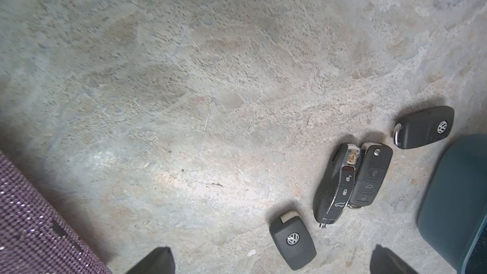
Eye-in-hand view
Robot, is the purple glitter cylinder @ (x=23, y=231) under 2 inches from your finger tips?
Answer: No.
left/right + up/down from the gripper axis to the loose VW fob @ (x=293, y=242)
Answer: Right 1.9 centimetres; down 8.9 centimetres.
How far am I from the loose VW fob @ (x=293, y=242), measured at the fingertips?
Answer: 11.8 centimetres.
